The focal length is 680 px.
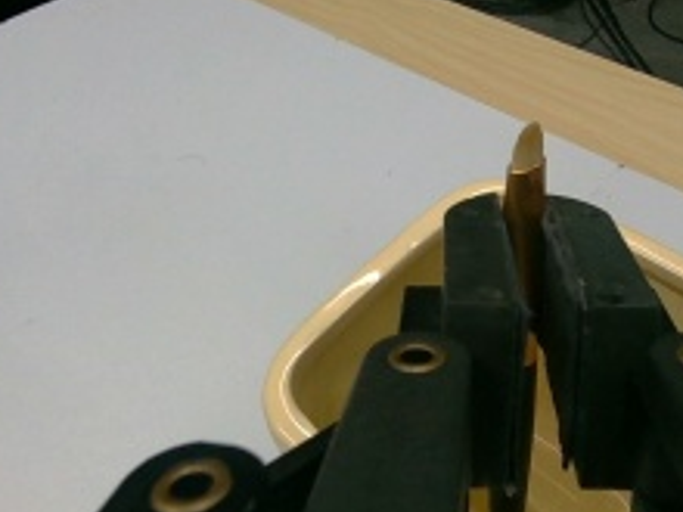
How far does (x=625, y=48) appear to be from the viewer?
1.41 m

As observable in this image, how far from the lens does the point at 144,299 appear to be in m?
0.31

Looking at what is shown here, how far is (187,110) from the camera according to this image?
395 mm

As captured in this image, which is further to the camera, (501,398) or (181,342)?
(181,342)

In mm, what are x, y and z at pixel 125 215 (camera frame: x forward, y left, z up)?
(345, 100, 20)

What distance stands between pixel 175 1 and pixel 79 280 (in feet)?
0.81

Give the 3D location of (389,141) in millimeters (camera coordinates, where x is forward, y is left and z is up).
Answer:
(350, -26, 60)

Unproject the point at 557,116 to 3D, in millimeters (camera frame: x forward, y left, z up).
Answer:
(370, -124, 80)

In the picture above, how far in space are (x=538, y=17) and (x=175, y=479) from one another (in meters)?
1.67

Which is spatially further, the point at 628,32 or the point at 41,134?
the point at 628,32

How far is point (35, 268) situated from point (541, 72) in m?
0.29

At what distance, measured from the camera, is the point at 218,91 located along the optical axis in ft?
1.32

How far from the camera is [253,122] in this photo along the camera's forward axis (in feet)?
1.24

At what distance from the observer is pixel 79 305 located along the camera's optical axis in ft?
1.02

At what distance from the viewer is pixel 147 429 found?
0.27 m

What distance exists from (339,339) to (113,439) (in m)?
0.15

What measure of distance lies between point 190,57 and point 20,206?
5.33 inches

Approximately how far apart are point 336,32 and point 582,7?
4.311 feet

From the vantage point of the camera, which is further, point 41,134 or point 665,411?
point 41,134

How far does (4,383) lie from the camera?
29.2 cm

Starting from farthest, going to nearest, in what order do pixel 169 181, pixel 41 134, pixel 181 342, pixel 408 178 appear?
pixel 41 134
pixel 169 181
pixel 408 178
pixel 181 342

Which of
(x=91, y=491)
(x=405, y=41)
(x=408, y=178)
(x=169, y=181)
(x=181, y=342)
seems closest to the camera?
(x=91, y=491)

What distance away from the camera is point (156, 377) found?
0.28 meters
